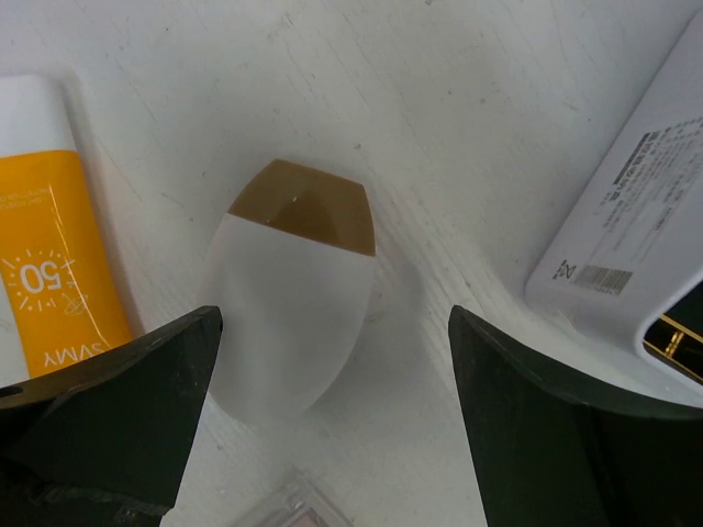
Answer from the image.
[request] please estimate depth for the barcode at (x=603, y=279)
[reply] About 5 in.
[request] How far back from the lens is the point at (x=345, y=265)?
[reply] About 6 in.
[request] What's the depth to the point at (x=622, y=97)?
[reply] About 7 in.
[request] So is the point at (x=252, y=177) further from the camera than 3 in, would you say? Reply YES or NO.
[reply] YES.
[request] Less than 10 in from the camera: is that where the point at (x=402, y=479) is? Reply YES or NO.
[reply] YES.
[request] How far does the point at (x=411, y=83) lie from the point of view of this shot?
[reply] About 7 in.
[request] Can you see whether the point at (x=635, y=234) or the point at (x=562, y=98) is farther from the camera?
[reply] The point at (x=562, y=98).
